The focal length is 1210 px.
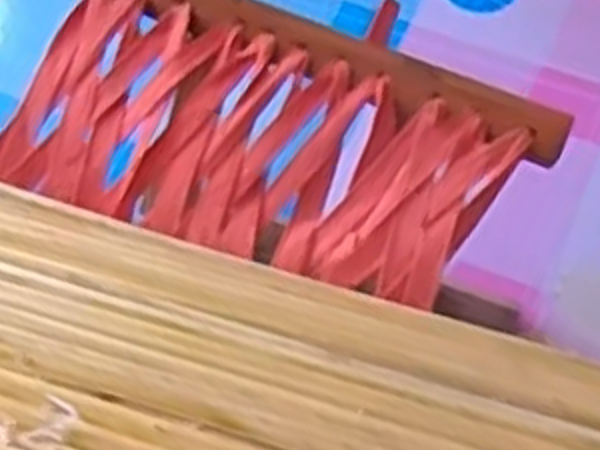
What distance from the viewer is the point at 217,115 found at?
2.097 ft

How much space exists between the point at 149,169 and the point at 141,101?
0.039m

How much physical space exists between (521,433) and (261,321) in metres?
0.119

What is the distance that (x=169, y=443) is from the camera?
0.389m

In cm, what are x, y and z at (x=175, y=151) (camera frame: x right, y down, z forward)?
(-6.5, -3.9, 63.4)

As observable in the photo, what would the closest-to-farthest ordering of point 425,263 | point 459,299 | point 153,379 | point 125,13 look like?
point 153,379, point 425,263, point 125,13, point 459,299

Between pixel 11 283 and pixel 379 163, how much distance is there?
21.0cm

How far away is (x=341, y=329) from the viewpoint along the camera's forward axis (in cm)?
50.8

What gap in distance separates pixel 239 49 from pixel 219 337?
0.215 m

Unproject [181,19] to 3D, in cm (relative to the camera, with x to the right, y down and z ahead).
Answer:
(-6.4, -11.1, 65.4)

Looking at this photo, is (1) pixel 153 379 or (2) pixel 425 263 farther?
(2) pixel 425 263

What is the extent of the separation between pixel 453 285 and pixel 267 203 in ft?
0.751

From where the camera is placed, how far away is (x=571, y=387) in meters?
0.498

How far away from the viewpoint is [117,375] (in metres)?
0.433

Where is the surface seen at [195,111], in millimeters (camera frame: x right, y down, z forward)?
(-55, -60, 642)

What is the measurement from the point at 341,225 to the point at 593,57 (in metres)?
0.384

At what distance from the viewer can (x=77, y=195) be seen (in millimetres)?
628

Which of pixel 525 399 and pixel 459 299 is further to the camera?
pixel 459 299

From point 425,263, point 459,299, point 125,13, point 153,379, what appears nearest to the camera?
point 153,379

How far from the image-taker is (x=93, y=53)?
2.147ft

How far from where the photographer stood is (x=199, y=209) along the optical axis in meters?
0.621

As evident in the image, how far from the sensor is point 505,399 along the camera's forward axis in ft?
1.556

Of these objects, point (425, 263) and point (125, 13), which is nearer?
point (425, 263)
